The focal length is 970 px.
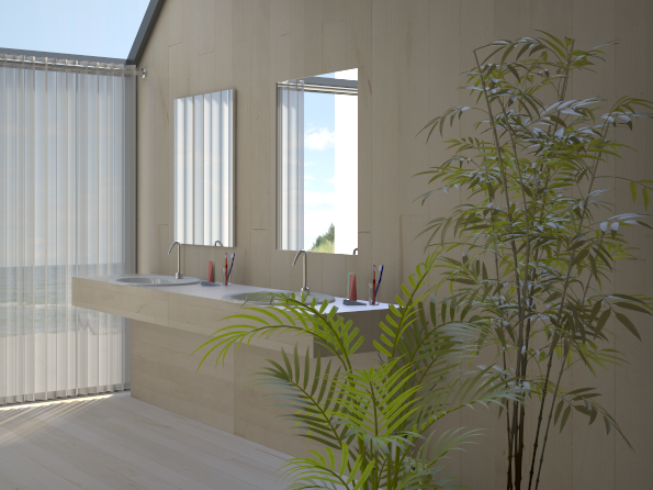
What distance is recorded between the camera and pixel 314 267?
4.78 m

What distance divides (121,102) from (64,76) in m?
0.41

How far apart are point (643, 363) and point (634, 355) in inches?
1.6

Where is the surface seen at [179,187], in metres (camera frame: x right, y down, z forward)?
(-0.88, -0.35, 5.77)

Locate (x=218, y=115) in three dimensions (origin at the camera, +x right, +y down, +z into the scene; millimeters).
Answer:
(-604, -724, 5402)

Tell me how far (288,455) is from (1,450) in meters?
1.41

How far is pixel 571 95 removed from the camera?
140 inches

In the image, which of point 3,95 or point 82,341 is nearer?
point 3,95

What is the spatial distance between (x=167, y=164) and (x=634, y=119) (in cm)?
327

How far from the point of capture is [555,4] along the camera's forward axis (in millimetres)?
3602

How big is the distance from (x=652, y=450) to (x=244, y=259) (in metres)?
2.53

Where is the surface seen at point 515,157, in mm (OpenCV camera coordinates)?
(546, -255, 2867)

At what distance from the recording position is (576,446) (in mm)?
3595

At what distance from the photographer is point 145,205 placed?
6.17 metres

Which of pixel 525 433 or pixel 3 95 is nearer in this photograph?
pixel 525 433

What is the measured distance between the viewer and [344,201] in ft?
15.1

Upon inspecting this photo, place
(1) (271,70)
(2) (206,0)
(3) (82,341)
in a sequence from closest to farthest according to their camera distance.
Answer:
(1) (271,70)
(2) (206,0)
(3) (82,341)

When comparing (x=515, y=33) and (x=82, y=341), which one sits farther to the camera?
(x=82, y=341)

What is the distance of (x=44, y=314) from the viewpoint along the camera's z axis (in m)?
5.78

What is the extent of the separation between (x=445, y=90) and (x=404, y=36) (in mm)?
356

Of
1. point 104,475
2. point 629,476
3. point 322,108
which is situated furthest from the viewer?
point 322,108

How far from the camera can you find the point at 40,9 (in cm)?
1542

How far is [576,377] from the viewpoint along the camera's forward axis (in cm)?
359
